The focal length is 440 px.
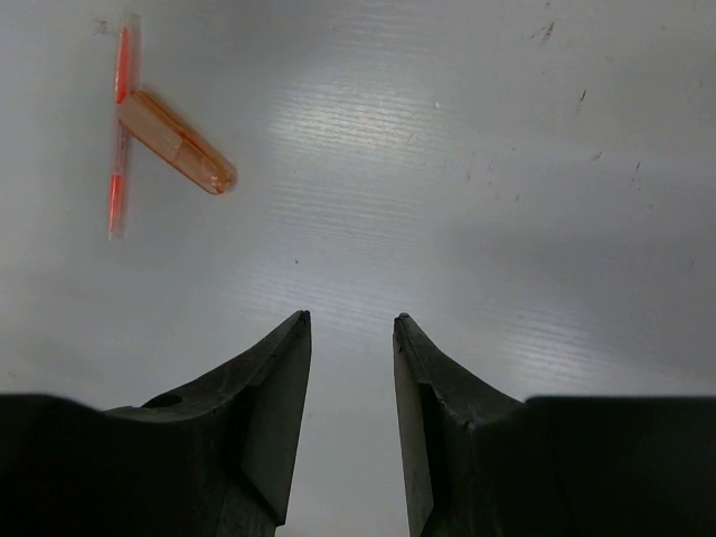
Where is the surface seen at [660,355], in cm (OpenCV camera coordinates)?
(16.2, 5.0, 24.1)

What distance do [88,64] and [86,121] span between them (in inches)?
1.49

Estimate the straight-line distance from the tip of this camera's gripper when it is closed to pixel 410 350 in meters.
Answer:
0.046

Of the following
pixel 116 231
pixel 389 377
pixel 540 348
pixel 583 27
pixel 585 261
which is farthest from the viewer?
pixel 116 231

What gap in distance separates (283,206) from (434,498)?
0.236 meters

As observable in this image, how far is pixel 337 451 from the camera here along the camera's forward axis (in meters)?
0.328

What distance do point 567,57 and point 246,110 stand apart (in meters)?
0.180

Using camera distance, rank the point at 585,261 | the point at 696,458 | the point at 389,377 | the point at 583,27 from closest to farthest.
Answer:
the point at 696,458, the point at 583,27, the point at 585,261, the point at 389,377

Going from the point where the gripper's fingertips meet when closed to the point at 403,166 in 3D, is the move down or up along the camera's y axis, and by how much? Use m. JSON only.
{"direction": "up", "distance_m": 0.076}

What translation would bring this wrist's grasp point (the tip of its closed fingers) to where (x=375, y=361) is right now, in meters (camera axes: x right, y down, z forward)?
(0.011, 0.046, 0.145)

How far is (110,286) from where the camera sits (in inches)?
13.52

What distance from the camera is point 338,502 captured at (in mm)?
344

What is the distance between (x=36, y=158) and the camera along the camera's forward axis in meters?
0.326

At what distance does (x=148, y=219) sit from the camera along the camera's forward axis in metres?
0.313

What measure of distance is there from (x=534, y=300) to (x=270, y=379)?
0.645 ft

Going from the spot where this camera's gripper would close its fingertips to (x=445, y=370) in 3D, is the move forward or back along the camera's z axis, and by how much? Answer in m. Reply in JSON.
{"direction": "back", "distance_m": 0.056}

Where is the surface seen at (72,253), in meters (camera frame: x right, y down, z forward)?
(-0.234, -0.009, 0.344)

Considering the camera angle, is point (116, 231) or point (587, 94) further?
point (116, 231)

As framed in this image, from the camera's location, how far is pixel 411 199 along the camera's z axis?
10.02 inches

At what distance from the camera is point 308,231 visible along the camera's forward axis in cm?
27.9

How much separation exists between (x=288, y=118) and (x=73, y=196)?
18.9cm

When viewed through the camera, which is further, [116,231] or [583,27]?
[116,231]

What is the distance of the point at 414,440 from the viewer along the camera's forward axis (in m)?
0.086

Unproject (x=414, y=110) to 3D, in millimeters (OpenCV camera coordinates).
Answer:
(25, -85, 239)

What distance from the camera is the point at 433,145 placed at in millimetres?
242

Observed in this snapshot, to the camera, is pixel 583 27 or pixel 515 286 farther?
pixel 515 286

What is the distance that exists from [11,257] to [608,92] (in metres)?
0.451
